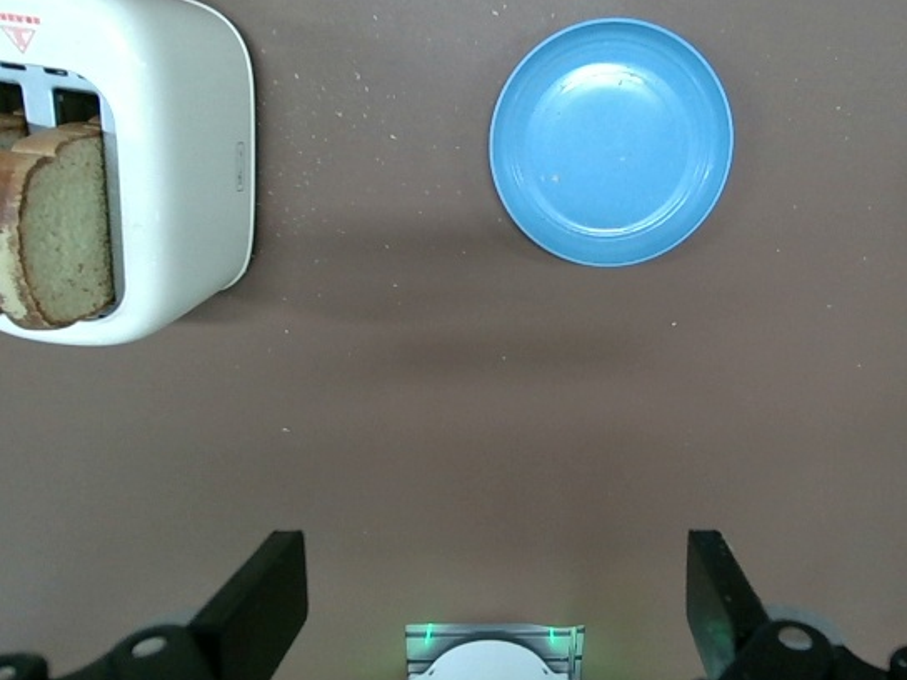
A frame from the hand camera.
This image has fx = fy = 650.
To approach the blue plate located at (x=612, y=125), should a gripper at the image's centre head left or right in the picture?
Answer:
Right
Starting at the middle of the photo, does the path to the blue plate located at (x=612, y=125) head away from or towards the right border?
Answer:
Towards
